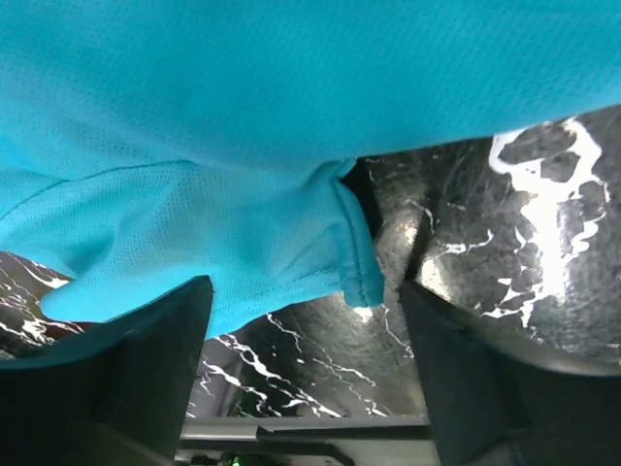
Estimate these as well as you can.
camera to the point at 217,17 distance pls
2.9 inches.
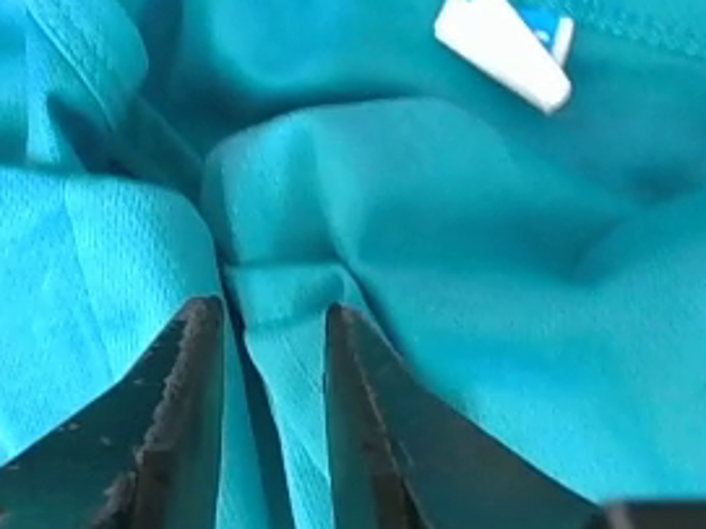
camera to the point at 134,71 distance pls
7.4 inches.
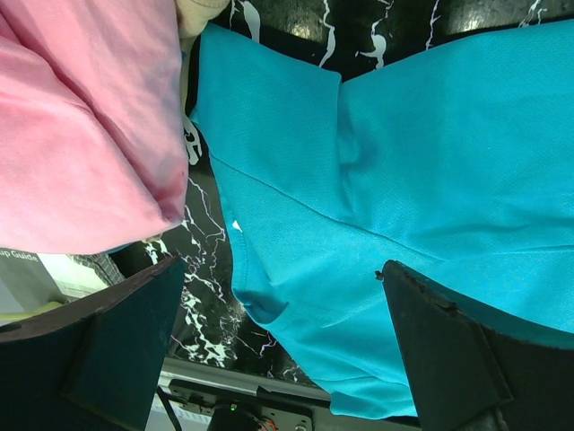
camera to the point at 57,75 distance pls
6.7 inches.
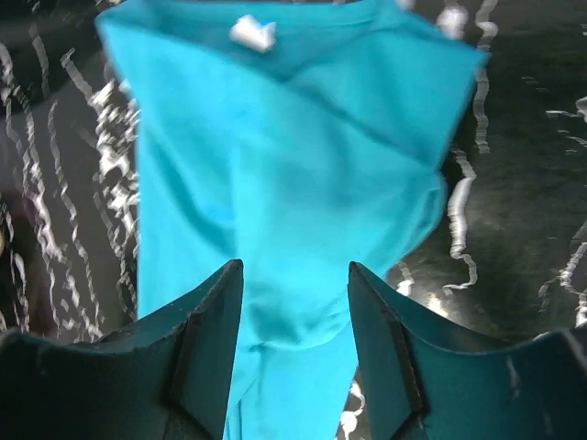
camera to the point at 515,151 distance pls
7.7 inches.
